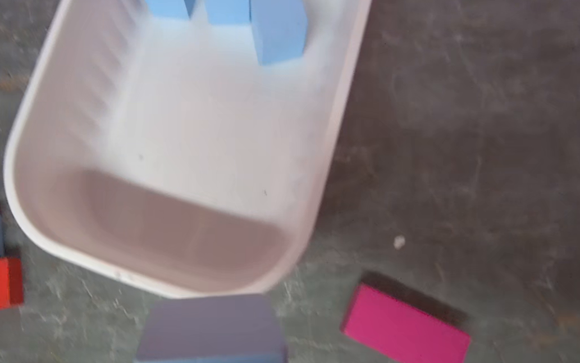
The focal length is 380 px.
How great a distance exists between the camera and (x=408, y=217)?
25.1cm

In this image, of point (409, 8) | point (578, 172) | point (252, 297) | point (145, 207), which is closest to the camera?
point (252, 297)

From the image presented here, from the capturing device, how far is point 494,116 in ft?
0.896

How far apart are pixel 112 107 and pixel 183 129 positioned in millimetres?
54

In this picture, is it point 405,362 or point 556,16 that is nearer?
point 405,362

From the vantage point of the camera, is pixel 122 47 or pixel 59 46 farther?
pixel 122 47

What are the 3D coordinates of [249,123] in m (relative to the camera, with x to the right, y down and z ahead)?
(-0.030, -0.035, 0.256)

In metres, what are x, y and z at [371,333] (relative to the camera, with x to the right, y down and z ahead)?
(0.043, 0.079, 0.217)

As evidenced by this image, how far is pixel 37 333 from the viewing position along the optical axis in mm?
211

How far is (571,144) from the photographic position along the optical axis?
10.67 inches

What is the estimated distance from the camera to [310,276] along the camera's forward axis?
0.776 feet

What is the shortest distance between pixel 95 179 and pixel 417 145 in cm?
21.2

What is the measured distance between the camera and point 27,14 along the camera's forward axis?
10.66 inches

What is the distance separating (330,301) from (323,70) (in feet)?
0.453

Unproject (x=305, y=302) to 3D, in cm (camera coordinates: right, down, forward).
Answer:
(0.8, 6.9, 23.2)

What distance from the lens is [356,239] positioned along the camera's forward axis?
0.245 metres

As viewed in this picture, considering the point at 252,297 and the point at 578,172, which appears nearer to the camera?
the point at 252,297

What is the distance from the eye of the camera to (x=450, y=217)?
0.832 ft

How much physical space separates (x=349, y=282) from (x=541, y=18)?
8.01 inches

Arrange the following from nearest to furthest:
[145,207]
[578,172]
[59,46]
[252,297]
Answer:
[252,297] → [59,46] → [145,207] → [578,172]

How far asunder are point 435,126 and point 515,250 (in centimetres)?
8.2

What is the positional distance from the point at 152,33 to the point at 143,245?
14.4 centimetres

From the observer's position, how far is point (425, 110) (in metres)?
0.271
